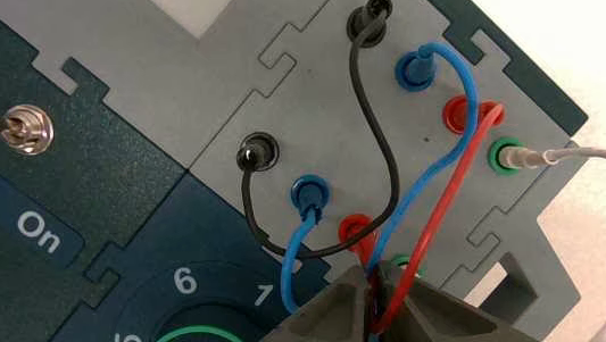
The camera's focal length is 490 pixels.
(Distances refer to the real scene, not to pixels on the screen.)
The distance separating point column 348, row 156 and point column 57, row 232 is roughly 11.0 centimeters.
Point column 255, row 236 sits 18.2 centimeters from the camera.
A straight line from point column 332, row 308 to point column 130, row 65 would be 12.1 centimeters long.
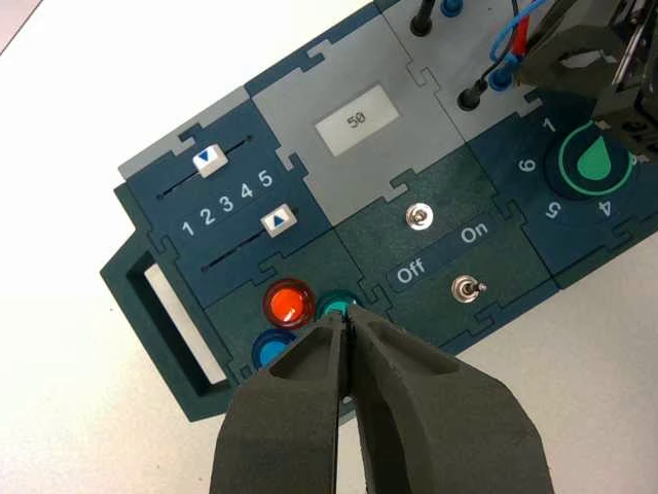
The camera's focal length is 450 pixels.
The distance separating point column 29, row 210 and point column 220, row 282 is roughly 21.2 centimeters.
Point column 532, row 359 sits 38.2 centimeters from the camera.
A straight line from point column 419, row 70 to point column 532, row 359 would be 25.6 centimeters long.
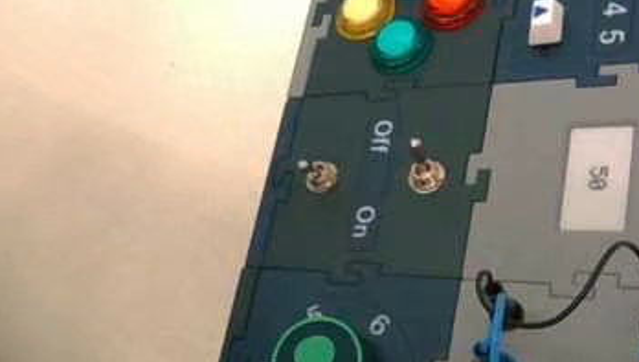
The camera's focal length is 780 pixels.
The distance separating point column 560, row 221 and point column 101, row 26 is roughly 49.0 centimeters.
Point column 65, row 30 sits 72.9 centimeters from the camera.
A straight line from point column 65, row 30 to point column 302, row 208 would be 42.5 centimeters long.
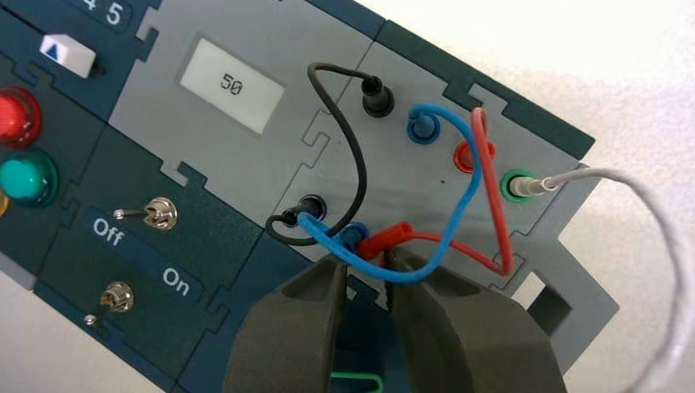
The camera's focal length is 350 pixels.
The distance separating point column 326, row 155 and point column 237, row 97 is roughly 5.4 centimeters.
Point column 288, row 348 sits 7.0 centimeters from the camera.
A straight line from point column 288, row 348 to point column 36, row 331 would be 27.0 centimeters long.
